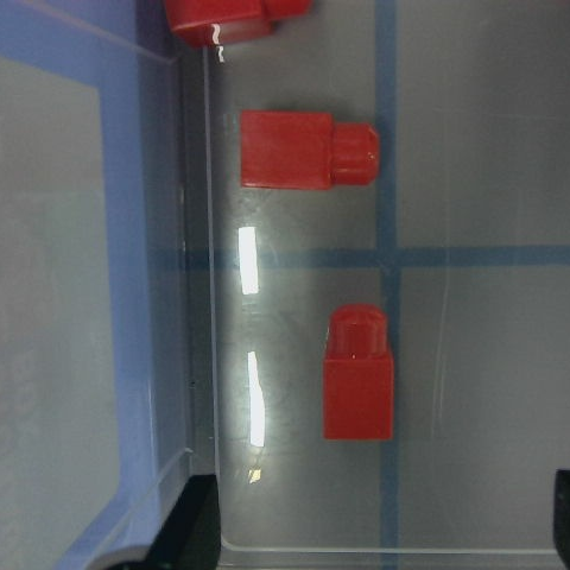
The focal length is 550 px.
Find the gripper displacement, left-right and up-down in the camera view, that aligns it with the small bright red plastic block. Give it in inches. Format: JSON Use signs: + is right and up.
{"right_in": -0.2, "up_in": 0.4}
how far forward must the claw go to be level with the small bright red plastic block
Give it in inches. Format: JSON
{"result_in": 3.3}
